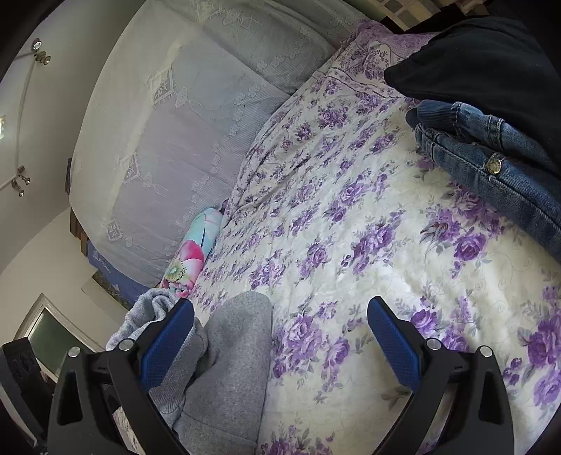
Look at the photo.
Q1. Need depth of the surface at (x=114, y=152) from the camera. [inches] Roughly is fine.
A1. 32 in

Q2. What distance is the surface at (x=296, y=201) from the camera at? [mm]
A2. 397 mm

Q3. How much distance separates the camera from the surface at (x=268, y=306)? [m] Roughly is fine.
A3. 0.21 m

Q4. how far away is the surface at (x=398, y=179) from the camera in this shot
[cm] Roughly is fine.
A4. 18 cm

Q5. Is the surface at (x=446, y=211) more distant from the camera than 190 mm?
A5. No

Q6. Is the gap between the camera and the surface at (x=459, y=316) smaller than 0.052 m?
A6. No

